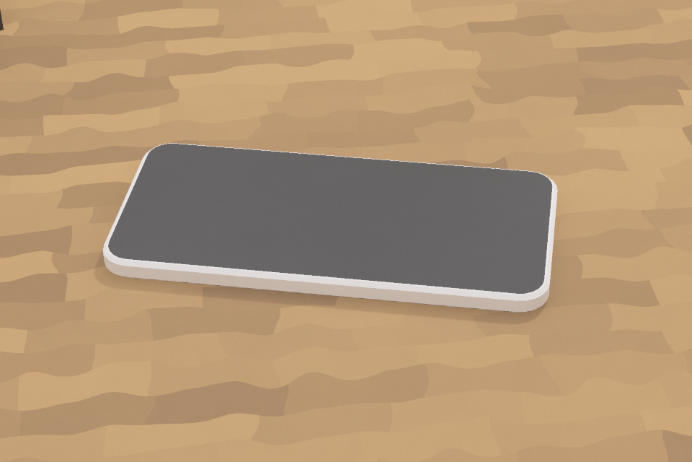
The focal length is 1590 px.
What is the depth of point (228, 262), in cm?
56.2
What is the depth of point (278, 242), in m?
0.57
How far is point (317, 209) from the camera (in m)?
0.59
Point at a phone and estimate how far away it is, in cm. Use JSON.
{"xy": [338, 227], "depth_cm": 57.8}
